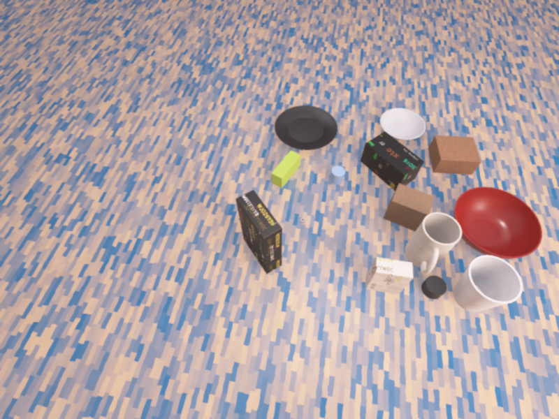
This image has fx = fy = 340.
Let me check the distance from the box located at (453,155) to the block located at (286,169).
15.5 inches.
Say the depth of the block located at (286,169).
30.8 inches.
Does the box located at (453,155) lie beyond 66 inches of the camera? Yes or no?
No.
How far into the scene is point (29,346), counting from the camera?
24.0 inches.
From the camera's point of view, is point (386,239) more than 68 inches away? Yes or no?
No.
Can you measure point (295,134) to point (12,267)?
27.4 inches.
